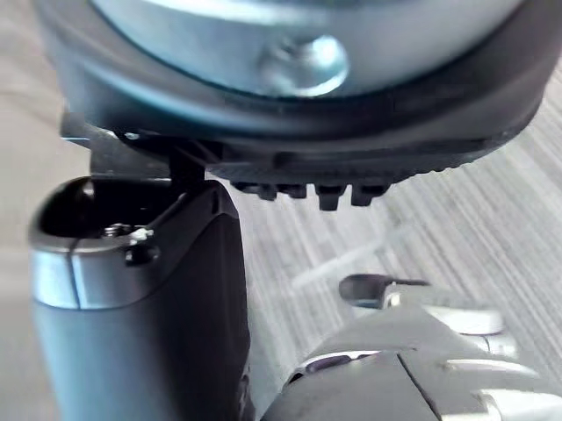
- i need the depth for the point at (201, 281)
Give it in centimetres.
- Estimated at 5.7 centimetres.
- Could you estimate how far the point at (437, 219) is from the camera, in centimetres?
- The depth is 57.8 centimetres.
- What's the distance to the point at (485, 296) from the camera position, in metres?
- I'd say 0.515 metres.
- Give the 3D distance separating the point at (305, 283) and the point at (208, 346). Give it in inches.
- They're about 23.9 inches apart.
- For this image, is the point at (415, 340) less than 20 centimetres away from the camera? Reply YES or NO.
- YES
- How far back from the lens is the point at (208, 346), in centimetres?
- The camera is 6.1 centimetres from the point at (208, 346).
